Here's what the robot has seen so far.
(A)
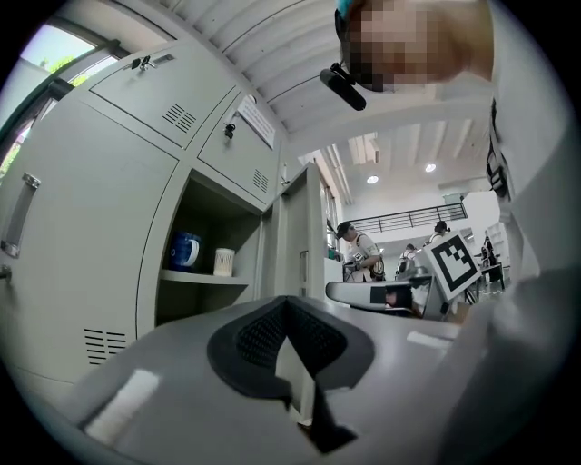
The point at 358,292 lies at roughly 15 centimeters from the camera.
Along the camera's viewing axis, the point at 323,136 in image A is 145 centimeters out.
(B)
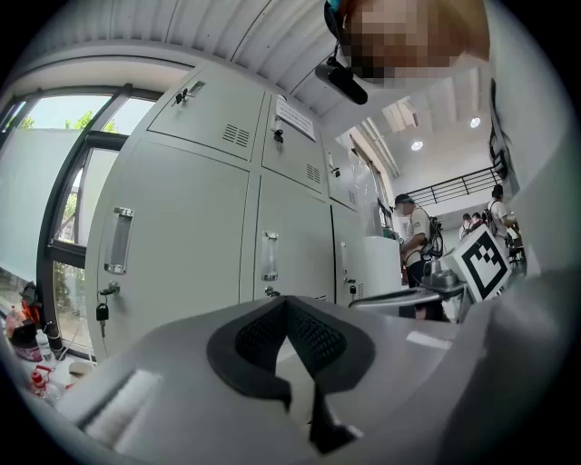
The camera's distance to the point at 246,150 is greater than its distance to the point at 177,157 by 11 centimeters.
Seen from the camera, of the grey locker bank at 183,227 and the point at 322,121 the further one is the point at 322,121.
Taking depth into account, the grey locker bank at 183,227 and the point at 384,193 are 709 centimeters apart.
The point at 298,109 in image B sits 124 centimeters from the camera.
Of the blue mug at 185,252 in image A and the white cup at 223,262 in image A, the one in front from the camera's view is the blue mug.
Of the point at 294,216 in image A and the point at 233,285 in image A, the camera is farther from the point at 233,285 in image A.
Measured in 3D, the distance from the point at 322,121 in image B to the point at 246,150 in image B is 179 centimeters.
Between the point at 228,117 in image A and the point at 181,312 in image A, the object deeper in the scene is the point at 181,312 in image A.
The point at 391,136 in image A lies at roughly 335 centimeters from the camera.
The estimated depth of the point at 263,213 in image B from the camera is 32 centimeters.
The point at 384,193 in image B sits 539 centimeters from the camera.
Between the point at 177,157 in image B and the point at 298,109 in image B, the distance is 163 centimeters.
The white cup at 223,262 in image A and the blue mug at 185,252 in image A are 11 centimeters apart.
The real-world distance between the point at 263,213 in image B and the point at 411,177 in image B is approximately 757 centimeters.
